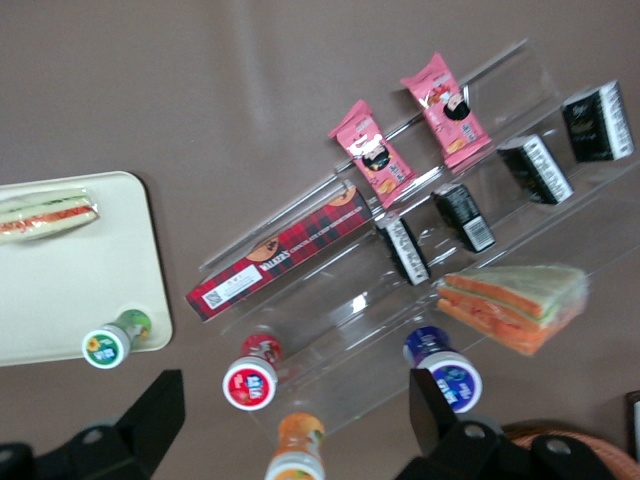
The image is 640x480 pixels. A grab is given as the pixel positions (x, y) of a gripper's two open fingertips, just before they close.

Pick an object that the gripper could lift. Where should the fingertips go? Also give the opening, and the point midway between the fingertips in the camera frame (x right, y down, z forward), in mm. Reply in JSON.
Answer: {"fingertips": [[336, 157], [383, 124]], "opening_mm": 72, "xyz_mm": [45, -127, 489]}

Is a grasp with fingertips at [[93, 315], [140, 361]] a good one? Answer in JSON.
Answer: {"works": true}

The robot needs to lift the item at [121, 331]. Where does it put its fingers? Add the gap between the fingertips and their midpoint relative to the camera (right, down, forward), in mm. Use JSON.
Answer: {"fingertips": [[97, 318], [134, 359]], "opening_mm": 76, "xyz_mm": [-284, 135, 522]}

